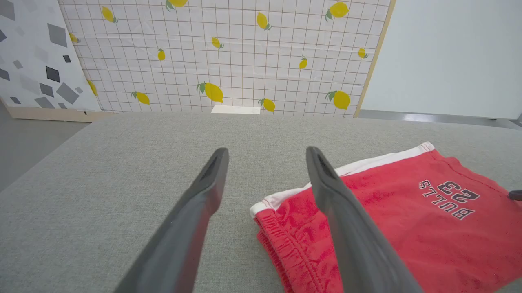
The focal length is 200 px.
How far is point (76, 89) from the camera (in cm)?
91.4
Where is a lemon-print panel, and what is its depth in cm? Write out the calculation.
Position in the image: (228, 53)
Edges: (79, 58), (376, 58)
Span in the image = 376 - 79 = 297 px
True span ~ 125.0 cm
Depth = focal length * true span / span in the image = 200 * 125.0 / 297 = 84.2 cm
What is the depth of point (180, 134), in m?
0.347
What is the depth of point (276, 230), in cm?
17.3
